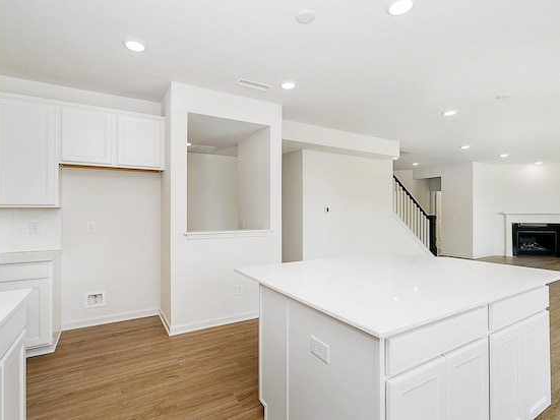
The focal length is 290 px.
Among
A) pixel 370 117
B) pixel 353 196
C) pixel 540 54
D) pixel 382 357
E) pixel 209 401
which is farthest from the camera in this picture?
pixel 353 196

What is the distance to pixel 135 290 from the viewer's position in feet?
11.2

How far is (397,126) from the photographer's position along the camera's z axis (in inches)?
187

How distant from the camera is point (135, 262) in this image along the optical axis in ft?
11.2

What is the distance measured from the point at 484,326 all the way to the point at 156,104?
3.76 meters

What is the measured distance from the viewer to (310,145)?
4819 mm

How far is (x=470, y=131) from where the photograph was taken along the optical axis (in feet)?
16.6

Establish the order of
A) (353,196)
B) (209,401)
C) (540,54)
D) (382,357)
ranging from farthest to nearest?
(353,196) > (540,54) > (209,401) > (382,357)

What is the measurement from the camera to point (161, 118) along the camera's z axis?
3154mm

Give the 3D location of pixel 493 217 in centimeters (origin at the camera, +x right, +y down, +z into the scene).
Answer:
(607, 20, 856)

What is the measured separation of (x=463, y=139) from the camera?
561 cm

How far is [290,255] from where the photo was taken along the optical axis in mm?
5301

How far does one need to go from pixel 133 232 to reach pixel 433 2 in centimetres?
352

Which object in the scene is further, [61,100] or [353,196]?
[353,196]

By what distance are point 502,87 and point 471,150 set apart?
12.1 ft

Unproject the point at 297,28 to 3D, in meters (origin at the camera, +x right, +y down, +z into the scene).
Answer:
(0.12, -1.33, 2.13)

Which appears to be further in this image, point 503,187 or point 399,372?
point 503,187

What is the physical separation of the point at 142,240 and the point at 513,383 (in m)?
3.53

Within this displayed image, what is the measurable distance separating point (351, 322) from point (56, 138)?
10.2 ft

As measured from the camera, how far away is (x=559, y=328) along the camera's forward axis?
11.1 feet

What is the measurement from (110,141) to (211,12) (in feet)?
5.75

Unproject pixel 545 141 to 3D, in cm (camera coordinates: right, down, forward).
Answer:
(507, -131, 581)

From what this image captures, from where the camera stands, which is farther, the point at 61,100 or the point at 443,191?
the point at 443,191
